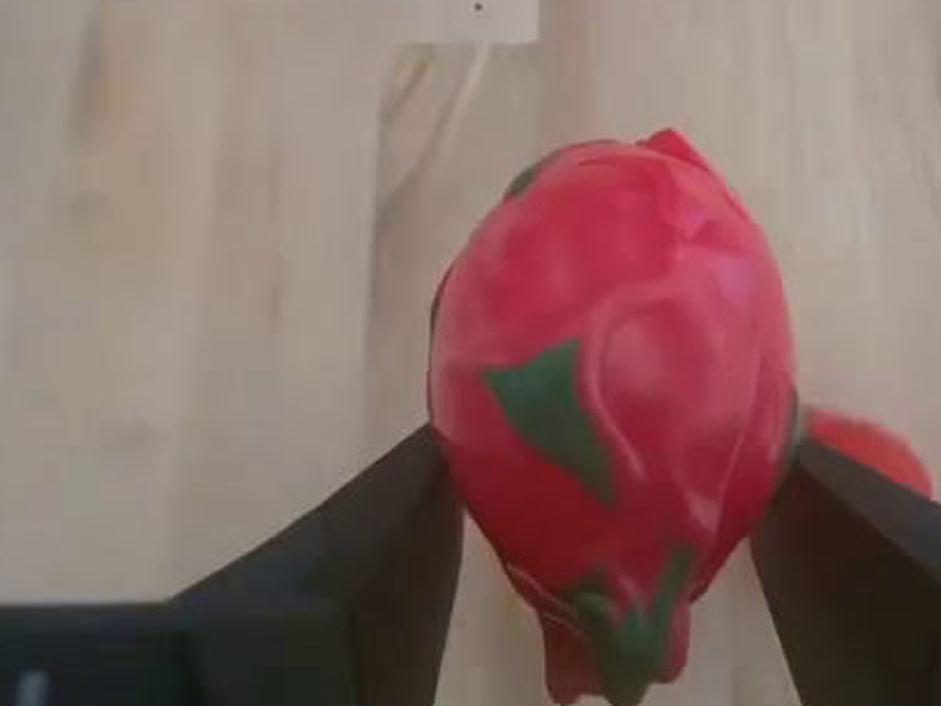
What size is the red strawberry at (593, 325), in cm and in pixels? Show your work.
Real size ≈ 5.4 cm
Opposite edges: (524, 172), (710, 579)
Apparent size = √((710 - 524)² + (579 - 172)²) = 447 px
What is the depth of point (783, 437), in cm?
8.8
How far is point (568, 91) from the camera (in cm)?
22.2
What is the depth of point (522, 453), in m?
0.084
